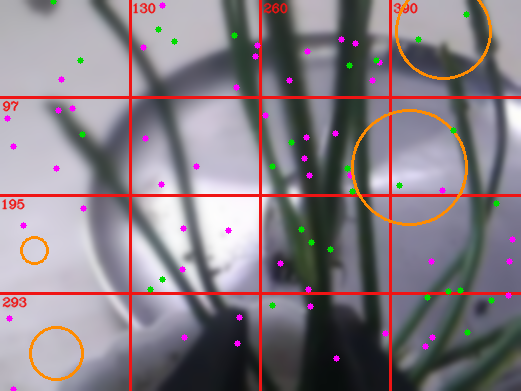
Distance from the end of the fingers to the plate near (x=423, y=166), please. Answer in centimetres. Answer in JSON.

{"result_cm": 21.9}

